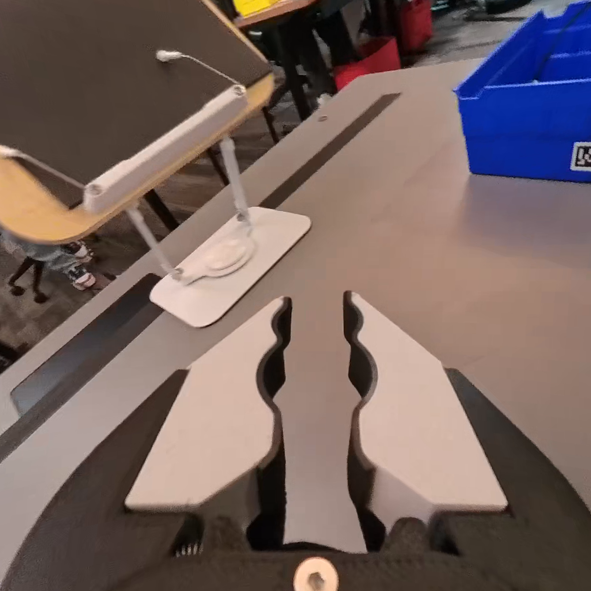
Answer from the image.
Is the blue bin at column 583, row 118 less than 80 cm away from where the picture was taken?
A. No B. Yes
B
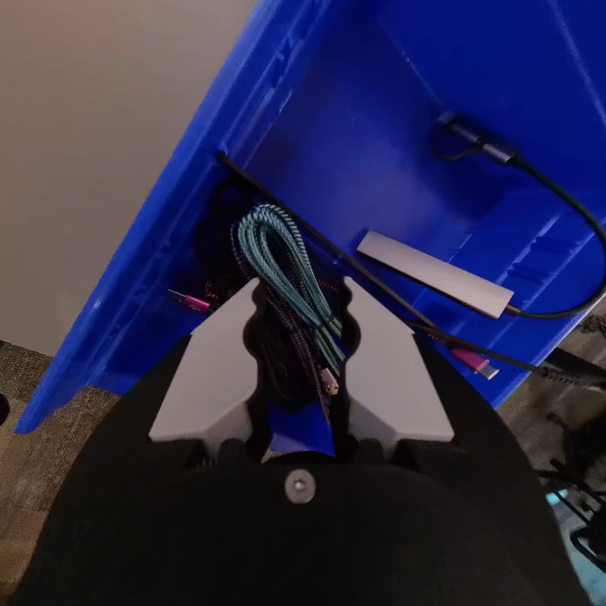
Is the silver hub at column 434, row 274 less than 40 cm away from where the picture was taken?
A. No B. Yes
B
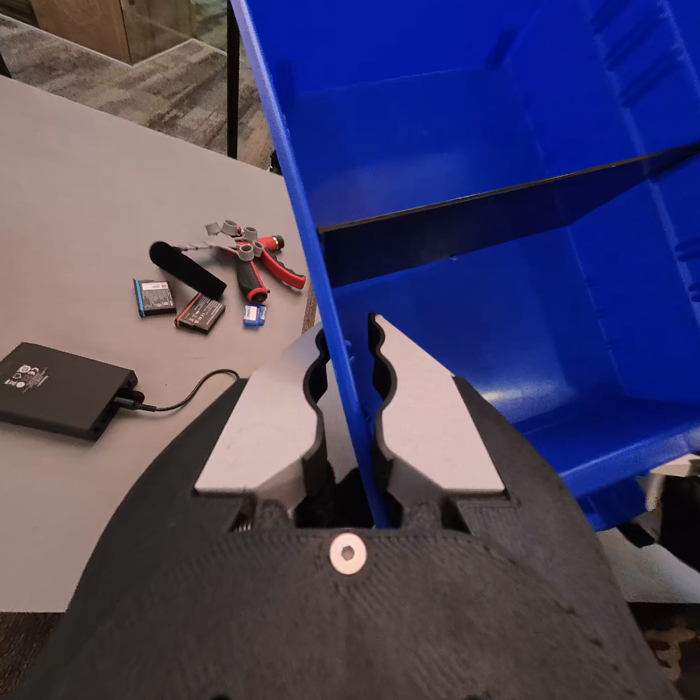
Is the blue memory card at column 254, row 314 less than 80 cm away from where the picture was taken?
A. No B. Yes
B
